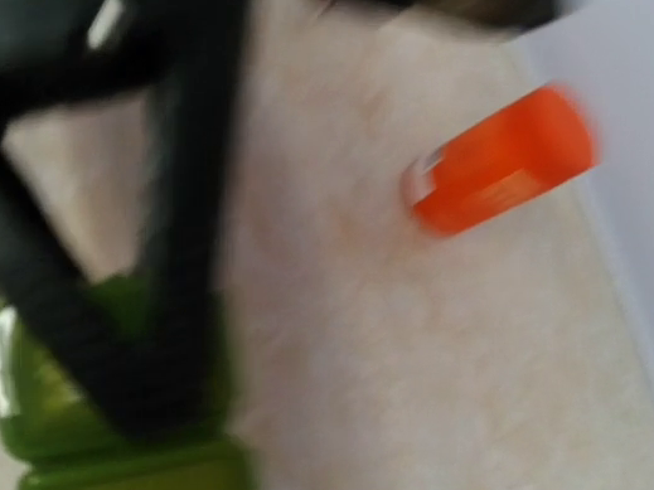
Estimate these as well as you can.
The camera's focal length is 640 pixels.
width of the bottle located at [534, 144] ... 4.9 cm
the bottle located at [534, 144] estimated length ... 11.2 cm
